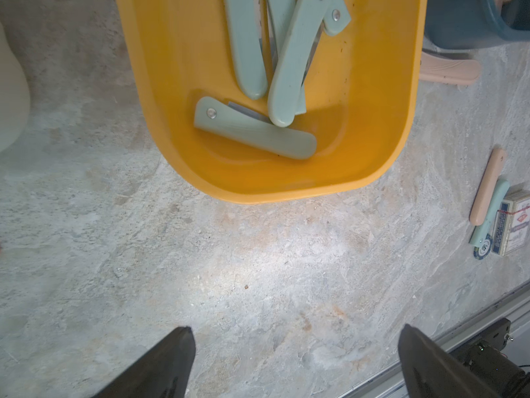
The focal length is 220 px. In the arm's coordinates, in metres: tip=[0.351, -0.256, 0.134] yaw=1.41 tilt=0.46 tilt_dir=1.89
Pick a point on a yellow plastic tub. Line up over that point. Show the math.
Yellow plastic tub: pixel (362, 80)
Going straight down, the gripper lands at: (246, 234)
Gap right in the picture ≈ 0.099 m
Gap up in the picture ≈ 0.120 m
Picture right, in the arm's axes = (cos(yaw), sin(yaw)) = (cos(1.41), sin(1.41)) = (0.160, 0.987)
Picture up, in the arm's axes = (-sin(yaw), cos(yaw)) = (-0.987, 0.160)
Move = gap right × picture right + gap up × picture up = 0.099 × (0.160, 0.987) + 0.120 × (-0.987, 0.160) = (-0.103, 0.117) m
New position = tip + move = (0.351, -0.256) + (-0.103, 0.117) = (0.248, -0.139) m
Distance to move = √((-0.103)² + 0.117²) = 0.156 m
Already lined up (within 0.02 m)? 0.156 ≥ 0.02, so no
